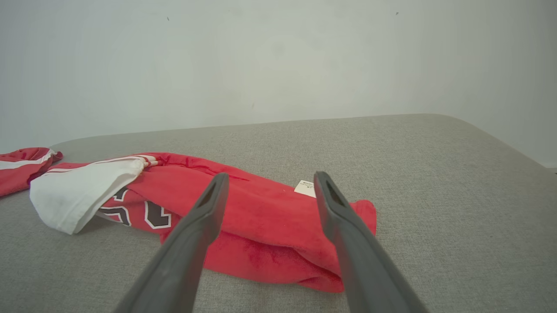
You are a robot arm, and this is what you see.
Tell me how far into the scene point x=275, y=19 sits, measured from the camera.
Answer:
Roughly 52.7 cm.
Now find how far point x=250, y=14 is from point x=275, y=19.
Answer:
Around 6.3 cm, point to point.
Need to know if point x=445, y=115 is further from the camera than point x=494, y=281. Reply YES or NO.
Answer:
YES.
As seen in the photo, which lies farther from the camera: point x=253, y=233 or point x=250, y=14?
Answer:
Looks like point x=250, y=14.
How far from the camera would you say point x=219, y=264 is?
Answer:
I'd say 18.8 cm.
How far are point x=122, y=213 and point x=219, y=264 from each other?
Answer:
I'd say 12.1 cm.
